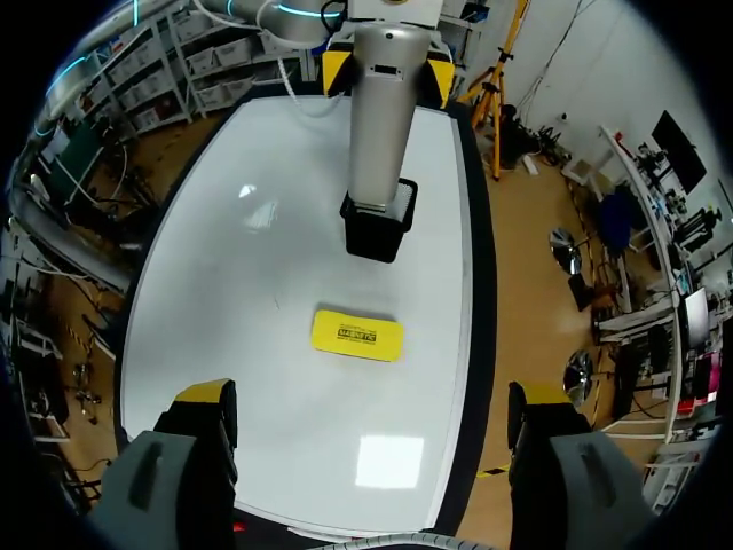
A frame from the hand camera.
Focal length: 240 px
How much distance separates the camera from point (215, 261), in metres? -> 0.327
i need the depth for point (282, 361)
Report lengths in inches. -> 11.4
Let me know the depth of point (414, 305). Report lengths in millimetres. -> 328
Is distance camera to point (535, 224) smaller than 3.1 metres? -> yes
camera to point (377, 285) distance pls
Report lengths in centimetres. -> 33.3
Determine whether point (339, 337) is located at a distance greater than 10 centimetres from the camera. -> yes
